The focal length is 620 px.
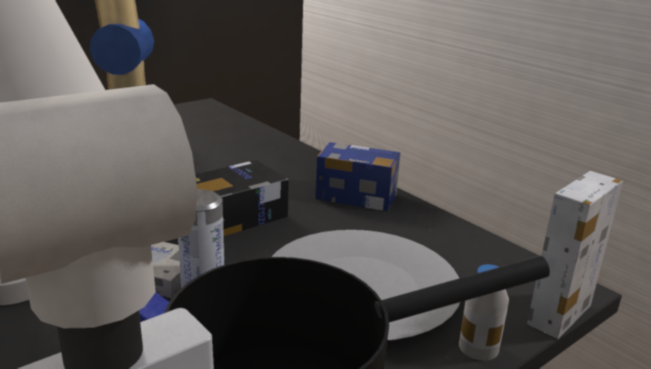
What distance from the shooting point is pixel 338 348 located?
0.657m

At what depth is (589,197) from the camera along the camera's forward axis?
0.665 metres

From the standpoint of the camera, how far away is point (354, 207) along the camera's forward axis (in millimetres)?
1016

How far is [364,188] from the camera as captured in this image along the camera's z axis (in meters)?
1.002

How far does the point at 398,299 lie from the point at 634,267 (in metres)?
0.711

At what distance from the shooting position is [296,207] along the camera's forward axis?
100.5 cm

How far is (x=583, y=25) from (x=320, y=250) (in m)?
0.617

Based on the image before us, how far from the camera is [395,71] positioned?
56.58 inches

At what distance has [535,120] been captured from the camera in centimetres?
118.4

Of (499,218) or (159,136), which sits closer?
(159,136)

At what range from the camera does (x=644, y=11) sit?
0.986 meters

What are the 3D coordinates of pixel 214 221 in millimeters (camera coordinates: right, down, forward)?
(-128, 43, 712)

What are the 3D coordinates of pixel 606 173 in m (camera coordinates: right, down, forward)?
(0.499, -0.020, 1.098)

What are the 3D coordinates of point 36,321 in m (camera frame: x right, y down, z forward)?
(-0.332, 0.157, 0.711)

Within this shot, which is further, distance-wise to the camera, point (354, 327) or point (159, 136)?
point (354, 327)

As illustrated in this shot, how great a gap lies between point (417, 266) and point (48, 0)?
1.907ft

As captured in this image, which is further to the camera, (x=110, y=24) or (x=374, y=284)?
(x=110, y=24)

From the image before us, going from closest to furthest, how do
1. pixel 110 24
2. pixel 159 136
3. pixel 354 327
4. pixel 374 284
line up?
pixel 159 136
pixel 354 327
pixel 374 284
pixel 110 24

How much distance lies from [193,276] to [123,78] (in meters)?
0.552

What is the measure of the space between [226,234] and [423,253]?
288 mm

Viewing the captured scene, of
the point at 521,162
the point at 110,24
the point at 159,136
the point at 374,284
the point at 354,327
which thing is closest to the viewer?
the point at 159,136

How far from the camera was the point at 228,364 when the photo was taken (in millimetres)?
652

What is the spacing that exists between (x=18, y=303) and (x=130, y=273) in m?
0.500
